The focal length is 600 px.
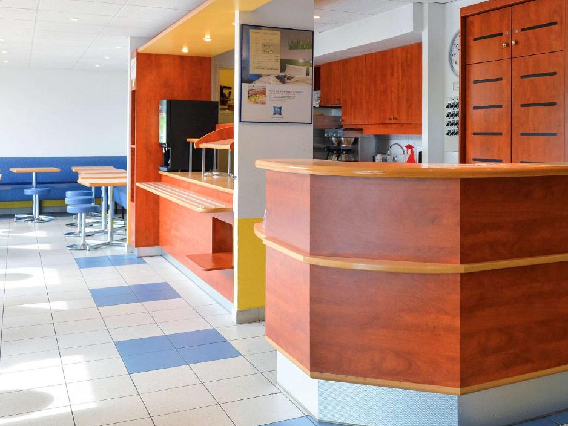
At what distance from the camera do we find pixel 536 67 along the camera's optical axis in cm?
445

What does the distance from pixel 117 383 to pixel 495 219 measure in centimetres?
232

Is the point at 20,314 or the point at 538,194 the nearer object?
the point at 538,194

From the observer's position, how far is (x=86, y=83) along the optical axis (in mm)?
12109

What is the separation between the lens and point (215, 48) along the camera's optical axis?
6.71 meters

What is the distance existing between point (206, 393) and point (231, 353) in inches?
27.0

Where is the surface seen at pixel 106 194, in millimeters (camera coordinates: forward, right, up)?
(9541, -2794, 290)

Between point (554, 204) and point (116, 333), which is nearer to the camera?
point (554, 204)

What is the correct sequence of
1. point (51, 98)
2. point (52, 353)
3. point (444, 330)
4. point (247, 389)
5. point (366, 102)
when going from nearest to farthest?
point (444, 330) → point (247, 389) → point (52, 353) → point (366, 102) → point (51, 98)

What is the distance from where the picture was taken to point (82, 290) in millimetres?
5835

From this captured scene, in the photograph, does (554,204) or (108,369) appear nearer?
(554,204)

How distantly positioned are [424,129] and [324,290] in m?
3.27

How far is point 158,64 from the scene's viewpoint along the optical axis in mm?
7279

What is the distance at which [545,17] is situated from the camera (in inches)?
172

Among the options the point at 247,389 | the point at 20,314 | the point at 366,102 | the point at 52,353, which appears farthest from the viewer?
the point at 366,102

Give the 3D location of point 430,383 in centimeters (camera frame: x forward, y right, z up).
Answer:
(277, 67, -78)

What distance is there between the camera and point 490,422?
2.95 m

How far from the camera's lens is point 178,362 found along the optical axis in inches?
153

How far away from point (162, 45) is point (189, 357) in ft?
12.7

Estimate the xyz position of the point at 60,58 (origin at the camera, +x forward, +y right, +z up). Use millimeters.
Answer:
(9854, -3627, 2509)

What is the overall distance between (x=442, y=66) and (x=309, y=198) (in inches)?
131

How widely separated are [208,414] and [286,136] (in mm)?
2373

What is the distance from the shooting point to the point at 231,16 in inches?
195
